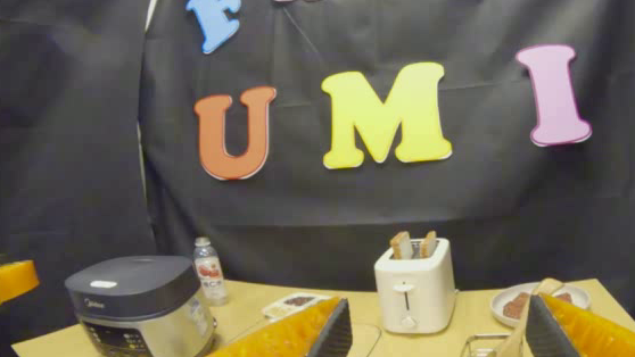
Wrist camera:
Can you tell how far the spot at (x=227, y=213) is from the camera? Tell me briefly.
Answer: Around 117.2 centimeters.
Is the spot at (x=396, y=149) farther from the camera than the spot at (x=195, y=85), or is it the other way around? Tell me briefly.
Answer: The spot at (x=195, y=85) lies farther out.
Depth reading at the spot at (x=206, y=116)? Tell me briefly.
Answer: Approximately 120.7 centimeters.
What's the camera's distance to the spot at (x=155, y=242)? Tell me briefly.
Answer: Estimated at 126.3 centimeters.
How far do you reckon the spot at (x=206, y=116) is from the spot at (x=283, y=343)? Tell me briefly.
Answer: About 118.7 centimeters apart.
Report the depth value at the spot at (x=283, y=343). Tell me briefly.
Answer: About 11.9 centimeters from the camera.
